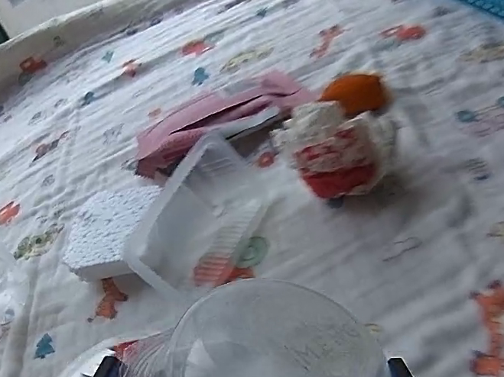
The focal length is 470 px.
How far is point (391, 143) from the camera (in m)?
0.227
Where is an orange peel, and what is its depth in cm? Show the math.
Location: (352, 93)
Opposite edges: (320, 101), (387, 88)
Size in the image = sqrt((387 - 320)^2 + (101 - 88)^2) = 68 px
Real size ≈ 4.5 cm
Depth = focal length * real size / size in the image = 470 * 4.5 / 68 = 31.1 cm
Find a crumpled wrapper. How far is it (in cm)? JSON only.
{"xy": [341, 154], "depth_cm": 22.9}
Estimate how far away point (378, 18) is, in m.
0.371
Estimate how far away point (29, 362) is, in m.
0.267
